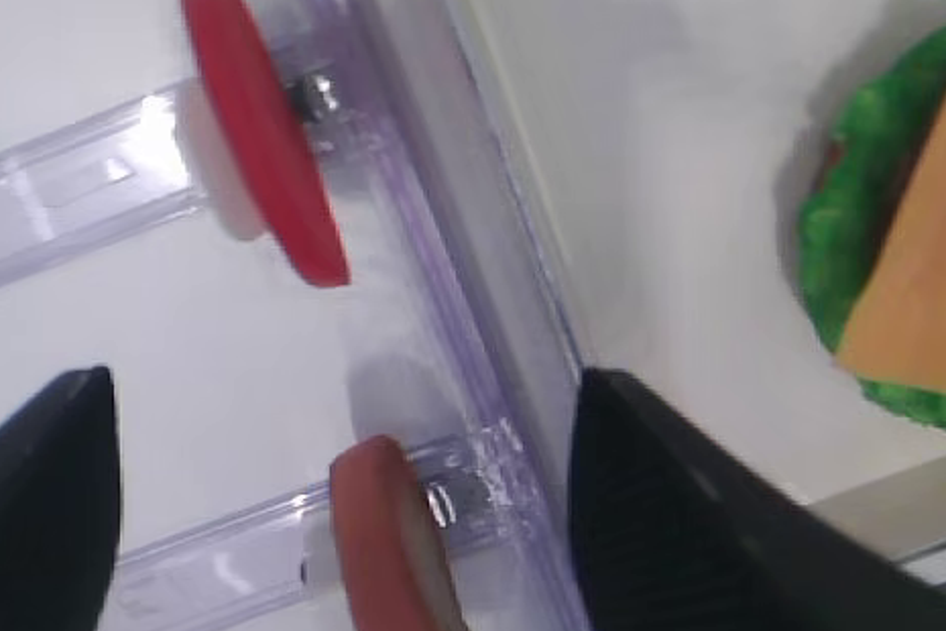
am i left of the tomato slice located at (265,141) No
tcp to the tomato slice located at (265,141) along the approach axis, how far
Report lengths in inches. 3.1
